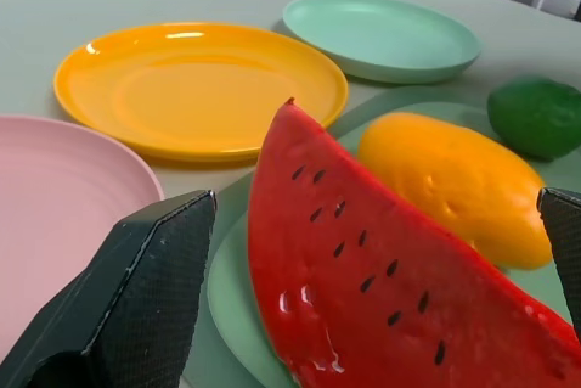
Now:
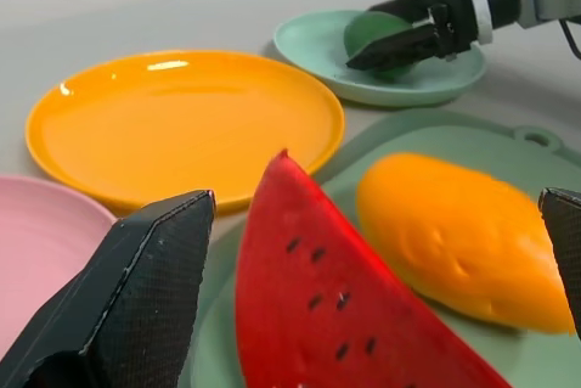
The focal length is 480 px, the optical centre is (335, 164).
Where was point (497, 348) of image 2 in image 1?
hidden
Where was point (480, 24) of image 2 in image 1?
moved
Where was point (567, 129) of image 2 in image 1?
hidden
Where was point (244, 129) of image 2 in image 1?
[255, 94]
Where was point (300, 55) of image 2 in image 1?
[308, 33]
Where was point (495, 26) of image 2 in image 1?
moved
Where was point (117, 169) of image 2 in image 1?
[138, 121]
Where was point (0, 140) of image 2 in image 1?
[28, 92]
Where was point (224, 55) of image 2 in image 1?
[236, 27]
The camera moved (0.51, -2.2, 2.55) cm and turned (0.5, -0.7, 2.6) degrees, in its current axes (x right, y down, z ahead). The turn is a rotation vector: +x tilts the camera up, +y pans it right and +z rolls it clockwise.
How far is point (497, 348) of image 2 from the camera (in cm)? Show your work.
Same point in image 1: hidden, so can't triangulate
Depth by eye ≈ 19.7 cm
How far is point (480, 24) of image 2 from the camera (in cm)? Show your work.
Same point in image 1: it moved, so can't triangulate
Depth by eye ≈ 35.7 cm
